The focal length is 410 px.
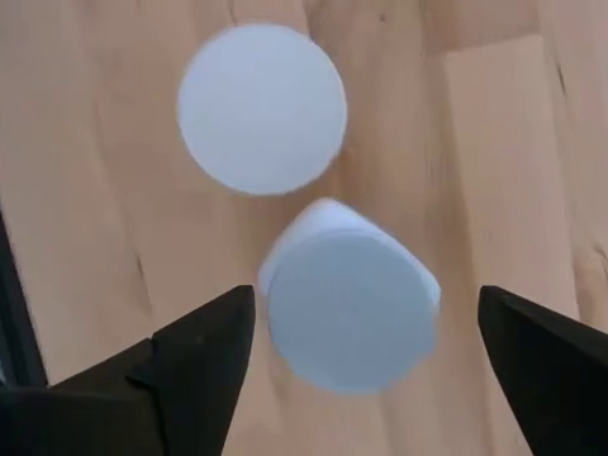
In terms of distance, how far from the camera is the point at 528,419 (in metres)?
0.082

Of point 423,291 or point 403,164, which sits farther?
point 403,164

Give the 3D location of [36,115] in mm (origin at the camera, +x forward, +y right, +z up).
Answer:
(184, -115, 48)

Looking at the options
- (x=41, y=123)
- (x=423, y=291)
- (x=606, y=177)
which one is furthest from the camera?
(x=41, y=123)

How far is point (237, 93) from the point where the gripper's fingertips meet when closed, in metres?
0.065

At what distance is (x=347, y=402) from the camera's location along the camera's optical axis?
0.184m

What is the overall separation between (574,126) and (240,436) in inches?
7.85

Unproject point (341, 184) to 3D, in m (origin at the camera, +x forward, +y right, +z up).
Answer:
(0.174, 0.016, 0.018)

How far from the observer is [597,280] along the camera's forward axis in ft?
0.546

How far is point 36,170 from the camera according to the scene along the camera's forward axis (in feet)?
0.613

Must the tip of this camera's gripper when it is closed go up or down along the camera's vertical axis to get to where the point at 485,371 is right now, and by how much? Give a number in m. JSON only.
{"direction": "down", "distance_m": 0.045}

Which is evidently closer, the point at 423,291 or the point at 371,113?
the point at 423,291

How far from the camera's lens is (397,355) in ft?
0.294

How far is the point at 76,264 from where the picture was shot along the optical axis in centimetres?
19.0

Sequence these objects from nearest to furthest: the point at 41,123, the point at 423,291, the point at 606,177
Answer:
the point at 423,291 < the point at 606,177 < the point at 41,123

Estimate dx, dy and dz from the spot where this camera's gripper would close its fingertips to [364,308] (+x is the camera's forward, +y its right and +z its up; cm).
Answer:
(-2.0, -0.5, 0.2)

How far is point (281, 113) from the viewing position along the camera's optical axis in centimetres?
10.8

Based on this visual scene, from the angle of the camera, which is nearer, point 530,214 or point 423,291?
point 423,291

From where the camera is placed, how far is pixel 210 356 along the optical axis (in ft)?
0.253

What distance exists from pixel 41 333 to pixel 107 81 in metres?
0.117

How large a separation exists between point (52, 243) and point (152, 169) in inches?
2.25

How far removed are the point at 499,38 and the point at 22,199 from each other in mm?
215

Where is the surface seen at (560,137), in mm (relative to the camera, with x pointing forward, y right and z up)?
(162, 106, 38)

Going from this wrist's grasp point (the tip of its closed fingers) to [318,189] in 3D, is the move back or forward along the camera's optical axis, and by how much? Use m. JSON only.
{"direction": "forward", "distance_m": 0.067}

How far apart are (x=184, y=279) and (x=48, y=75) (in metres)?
0.104

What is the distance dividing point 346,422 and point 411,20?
17.5 centimetres

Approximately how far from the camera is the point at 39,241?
19.0cm
